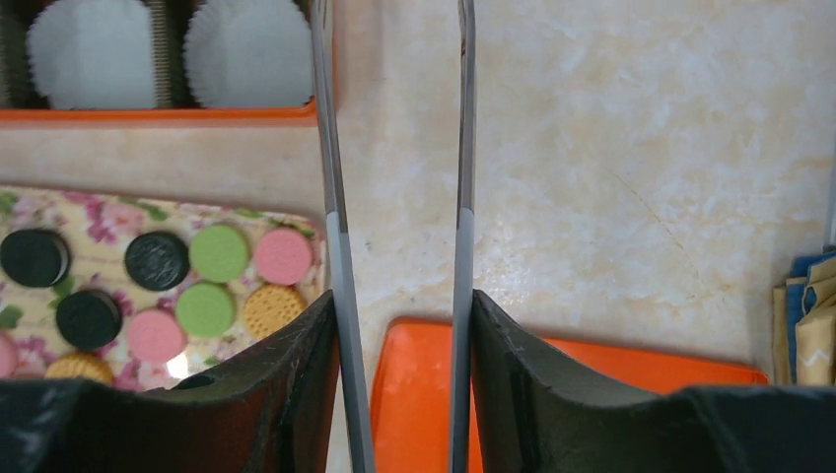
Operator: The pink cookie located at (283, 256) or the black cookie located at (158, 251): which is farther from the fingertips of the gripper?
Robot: The black cookie
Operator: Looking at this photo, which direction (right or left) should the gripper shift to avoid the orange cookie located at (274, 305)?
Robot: Right
